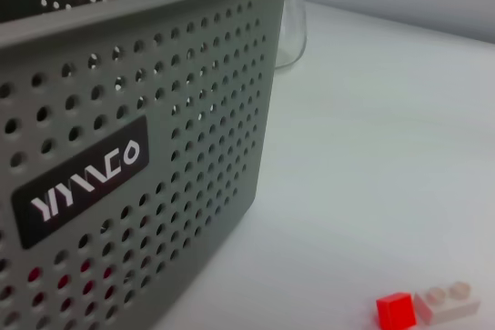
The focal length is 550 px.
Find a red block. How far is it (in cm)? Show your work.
Position in the image: (397, 317)
Edge pixels: (379, 316), (413, 309)
Size in the image = sqrt((413 - 379)**2 + (316 - 309)**2) = 35 px
True size ~ 1.8 cm
Depth = focal length * true size / size in the image = 550 * 1.8 / 35 = 28.3 cm
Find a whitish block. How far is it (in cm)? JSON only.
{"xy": [449, 302], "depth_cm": 28.9}
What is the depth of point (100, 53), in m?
0.168
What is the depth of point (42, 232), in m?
0.169
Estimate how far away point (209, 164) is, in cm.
25.9
